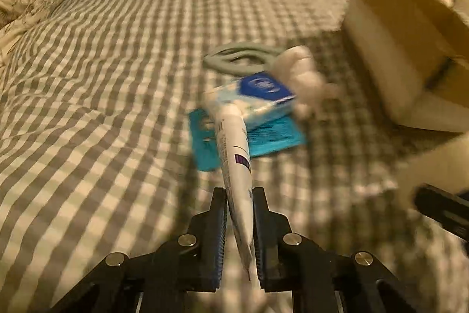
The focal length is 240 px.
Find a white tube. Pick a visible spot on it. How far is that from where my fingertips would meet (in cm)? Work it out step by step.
Where the fingertips would meet: pixel (236, 196), depth ~ 13.1 cm
White tube: pixel (231, 137), depth ~ 13.6 cm
Ahead = object depth - fingertip depth = 13.6 - 13.1 = 0.5 cm
Right of the fingertips ~ -0.2 cm
Down from the fingertips ~ -3.4 cm
Total distance = sqrt(ahead**2 + right**2 + down**2) = sqrt(0.5**2 + (-0.2)**2 + (-3.4)**2) = 3.4 cm
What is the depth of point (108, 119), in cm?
19.1
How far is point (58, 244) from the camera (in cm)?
8.6
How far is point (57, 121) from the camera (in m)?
0.155
